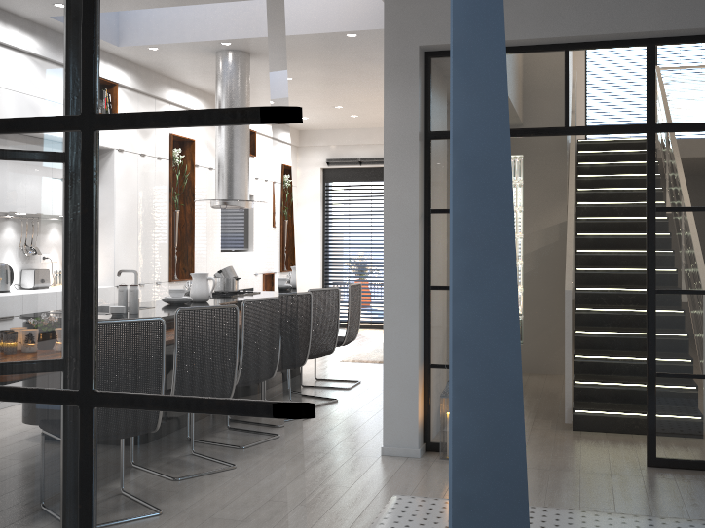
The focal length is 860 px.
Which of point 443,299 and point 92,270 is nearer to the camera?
point 92,270

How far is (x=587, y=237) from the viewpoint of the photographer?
877 cm

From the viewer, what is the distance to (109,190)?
5.18 ft

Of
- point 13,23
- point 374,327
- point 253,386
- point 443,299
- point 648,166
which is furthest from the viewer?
point 374,327

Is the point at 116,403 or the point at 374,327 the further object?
the point at 374,327

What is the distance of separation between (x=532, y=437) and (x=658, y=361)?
1.23 m

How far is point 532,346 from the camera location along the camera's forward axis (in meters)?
9.45

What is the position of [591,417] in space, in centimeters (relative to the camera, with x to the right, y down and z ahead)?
(178, 115, 652)

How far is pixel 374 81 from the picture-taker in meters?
10.2

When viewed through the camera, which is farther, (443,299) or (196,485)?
(443,299)

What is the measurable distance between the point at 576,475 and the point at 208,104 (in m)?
4.39

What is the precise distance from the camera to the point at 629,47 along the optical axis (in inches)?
216

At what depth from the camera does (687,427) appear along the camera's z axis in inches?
215

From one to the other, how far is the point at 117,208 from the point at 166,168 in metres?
0.12

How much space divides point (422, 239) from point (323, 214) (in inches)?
354

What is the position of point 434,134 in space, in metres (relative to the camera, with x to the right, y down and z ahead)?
(0.55, -0.87, 5.81)

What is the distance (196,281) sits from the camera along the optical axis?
1.54 m

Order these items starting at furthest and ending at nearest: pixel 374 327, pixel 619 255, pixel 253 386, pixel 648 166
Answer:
pixel 374 327
pixel 619 255
pixel 648 166
pixel 253 386

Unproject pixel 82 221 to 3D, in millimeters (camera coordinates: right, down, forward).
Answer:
(-501, -80, 1589)

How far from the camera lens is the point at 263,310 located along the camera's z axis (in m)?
1.51

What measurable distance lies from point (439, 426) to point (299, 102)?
22.6ft

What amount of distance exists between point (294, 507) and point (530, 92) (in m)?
4.60

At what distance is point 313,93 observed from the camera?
11.1m
